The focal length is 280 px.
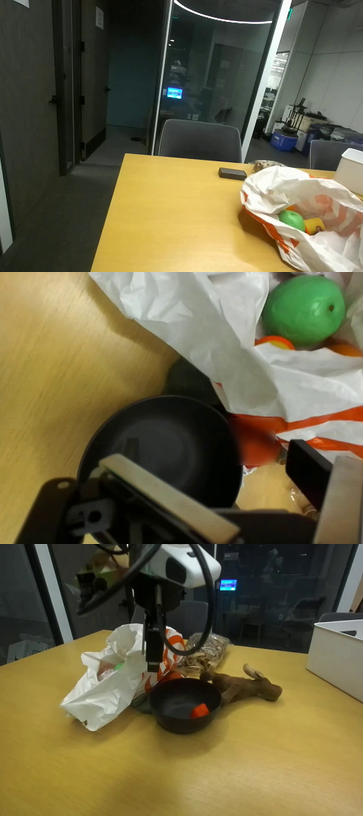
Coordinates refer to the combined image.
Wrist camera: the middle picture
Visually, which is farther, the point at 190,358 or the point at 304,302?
the point at 304,302

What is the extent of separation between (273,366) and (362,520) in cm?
10.7

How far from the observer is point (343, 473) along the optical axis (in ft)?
0.379

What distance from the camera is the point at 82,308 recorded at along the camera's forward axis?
274mm

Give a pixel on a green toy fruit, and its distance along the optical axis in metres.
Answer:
[304,310], 0.302 metres

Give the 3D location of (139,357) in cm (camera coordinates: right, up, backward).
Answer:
(-4.7, 5.6, -30.3)

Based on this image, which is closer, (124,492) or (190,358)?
(124,492)

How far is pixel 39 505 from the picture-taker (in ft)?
0.294

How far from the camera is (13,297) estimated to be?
25.0cm

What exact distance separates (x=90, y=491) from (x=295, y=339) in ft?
0.949

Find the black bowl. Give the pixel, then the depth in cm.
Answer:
(160, 430), 32.1 cm

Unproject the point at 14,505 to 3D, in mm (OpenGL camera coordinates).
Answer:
(-178, -104, -282)

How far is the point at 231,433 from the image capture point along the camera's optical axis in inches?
11.62

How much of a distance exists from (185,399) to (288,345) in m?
0.136

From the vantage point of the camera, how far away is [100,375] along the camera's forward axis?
292 mm

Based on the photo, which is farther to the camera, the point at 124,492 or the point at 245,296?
the point at 245,296

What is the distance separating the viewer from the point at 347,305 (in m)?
0.322

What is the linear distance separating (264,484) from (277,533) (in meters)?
0.332

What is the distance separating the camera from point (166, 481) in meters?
0.334
